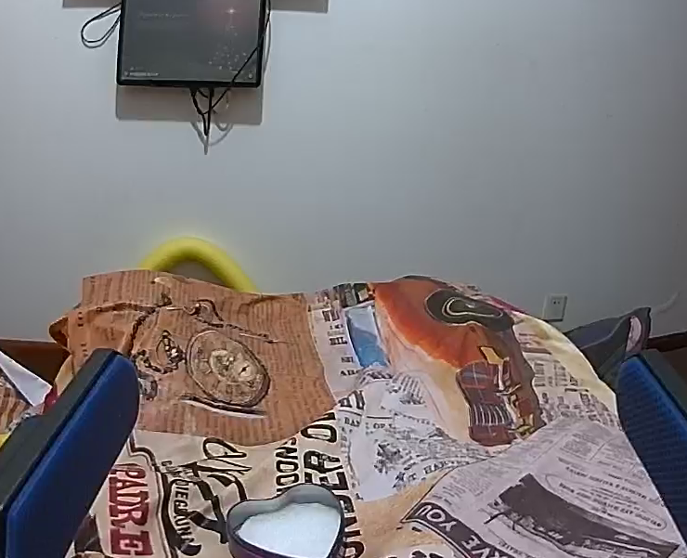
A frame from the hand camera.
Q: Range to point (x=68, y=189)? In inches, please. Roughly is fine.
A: 58 in.
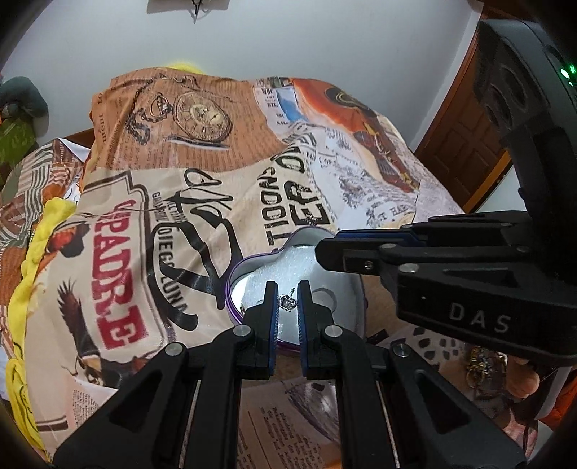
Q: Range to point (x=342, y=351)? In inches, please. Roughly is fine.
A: 3 in.
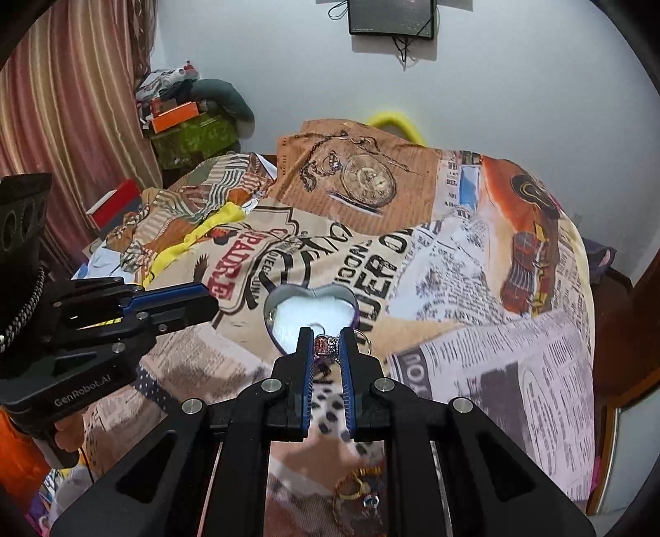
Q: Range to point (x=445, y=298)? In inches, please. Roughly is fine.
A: 10 in.
